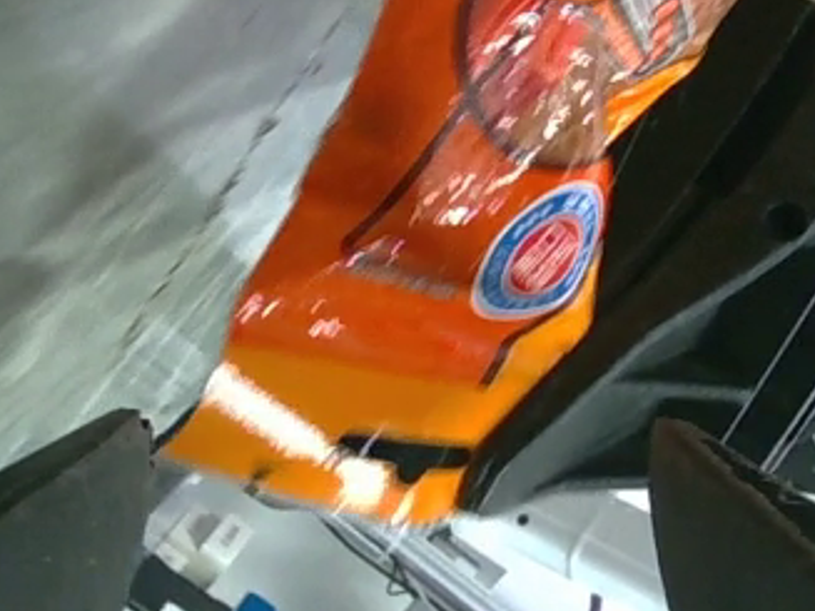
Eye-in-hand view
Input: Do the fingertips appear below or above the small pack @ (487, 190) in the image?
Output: below
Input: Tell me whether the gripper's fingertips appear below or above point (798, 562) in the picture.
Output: above
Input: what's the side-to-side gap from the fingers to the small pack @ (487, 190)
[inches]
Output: right 0.5 inches
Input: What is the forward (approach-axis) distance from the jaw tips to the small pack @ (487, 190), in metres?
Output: 0.012 metres
